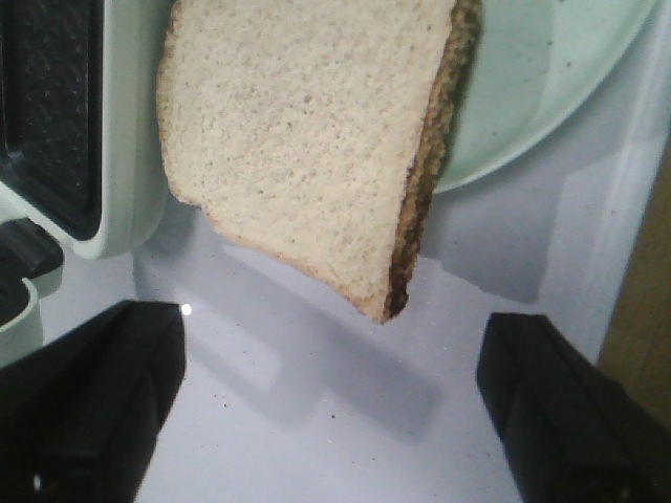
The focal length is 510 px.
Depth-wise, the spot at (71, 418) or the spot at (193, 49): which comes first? the spot at (71, 418)
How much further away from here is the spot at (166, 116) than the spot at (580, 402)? 0.154 meters
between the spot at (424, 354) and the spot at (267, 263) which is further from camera the spot at (267, 263)
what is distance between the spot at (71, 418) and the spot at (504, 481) 0.169 meters
